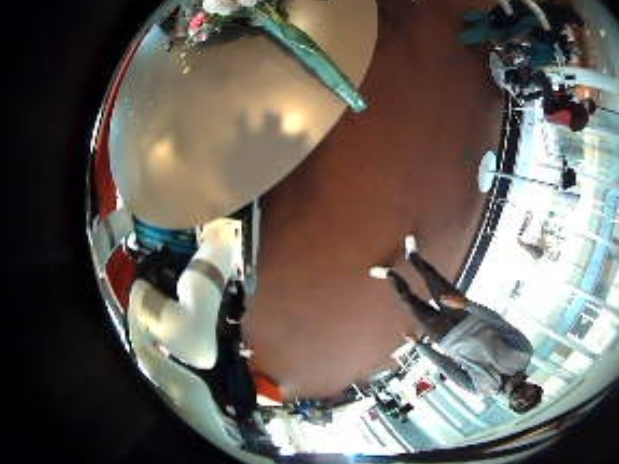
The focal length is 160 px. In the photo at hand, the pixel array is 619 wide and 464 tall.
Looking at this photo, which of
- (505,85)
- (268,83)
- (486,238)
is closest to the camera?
(268,83)

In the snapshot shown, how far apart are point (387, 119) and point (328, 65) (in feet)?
3.41

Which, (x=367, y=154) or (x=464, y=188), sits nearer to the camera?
(x=367, y=154)

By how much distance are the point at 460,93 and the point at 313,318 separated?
9.360 feet

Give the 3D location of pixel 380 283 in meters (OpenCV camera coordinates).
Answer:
(0.714, 0.586, 1.623)

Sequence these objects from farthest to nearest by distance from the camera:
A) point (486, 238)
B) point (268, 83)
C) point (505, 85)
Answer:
point (486, 238) → point (505, 85) → point (268, 83)

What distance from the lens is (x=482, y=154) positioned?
1.04 metres

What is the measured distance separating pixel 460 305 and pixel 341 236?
38.29 inches

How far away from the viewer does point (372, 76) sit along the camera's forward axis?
2.478 ft

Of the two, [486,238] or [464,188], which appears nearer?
[464,188]

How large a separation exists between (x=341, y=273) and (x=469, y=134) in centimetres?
202.9

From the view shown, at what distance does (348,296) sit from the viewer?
1625mm

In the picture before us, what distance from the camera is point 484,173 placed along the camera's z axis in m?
1.12

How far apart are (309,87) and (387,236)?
136.2 cm

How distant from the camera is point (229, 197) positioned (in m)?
0.33

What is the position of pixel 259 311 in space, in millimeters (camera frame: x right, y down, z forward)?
(-508, 745, 1548)

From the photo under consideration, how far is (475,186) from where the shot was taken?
4.064 feet

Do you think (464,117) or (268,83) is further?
(464,117)

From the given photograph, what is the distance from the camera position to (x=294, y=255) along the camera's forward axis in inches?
52.51

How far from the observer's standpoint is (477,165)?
110.3 centimetres

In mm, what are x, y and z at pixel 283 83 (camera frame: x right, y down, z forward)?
(-78, -268, 240)

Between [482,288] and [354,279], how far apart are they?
237.5 centimetres

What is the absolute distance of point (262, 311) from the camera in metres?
1.55
